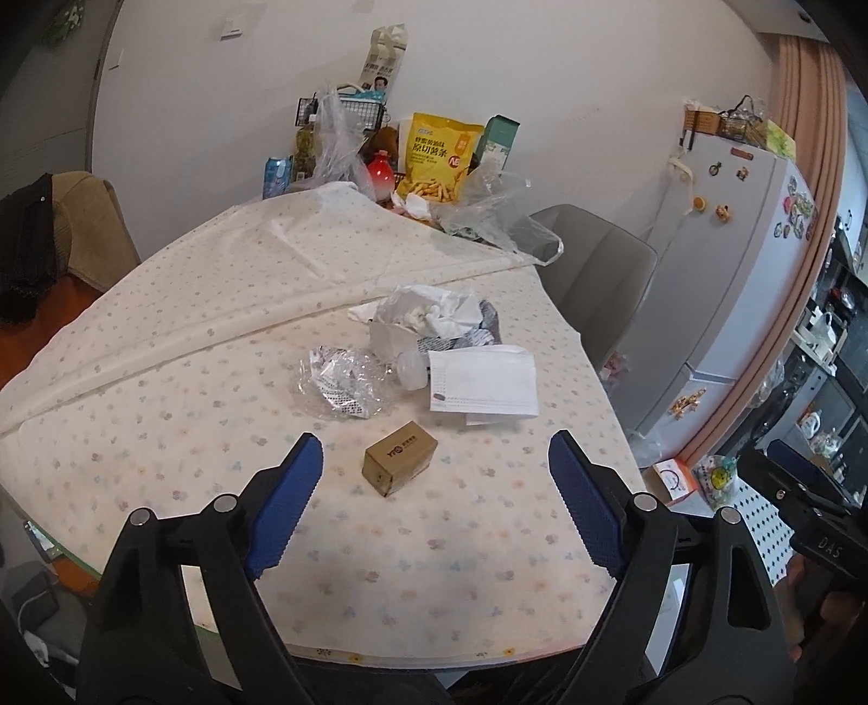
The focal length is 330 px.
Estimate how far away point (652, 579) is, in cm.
4.2
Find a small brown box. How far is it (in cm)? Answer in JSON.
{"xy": [400, 459], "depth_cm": 20.6}
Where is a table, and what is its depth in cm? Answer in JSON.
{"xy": [163, 380], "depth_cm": 22.4}
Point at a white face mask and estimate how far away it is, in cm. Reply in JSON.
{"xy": [483, 383], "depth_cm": 26.1}
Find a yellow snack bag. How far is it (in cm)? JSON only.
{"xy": [442, 158], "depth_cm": 80.8}
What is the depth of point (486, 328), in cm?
33.6
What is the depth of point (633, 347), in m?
1.224
